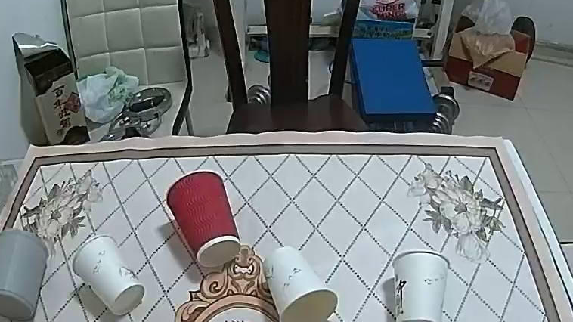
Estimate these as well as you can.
which way does the red paper cup at (199, 204) need to move to get to the small cup at (304, 303)? left or right?
Right
Should the small cup at (304, 303) go down or up in the frame in order to reach the red paper cup at (199, 204)?
Up
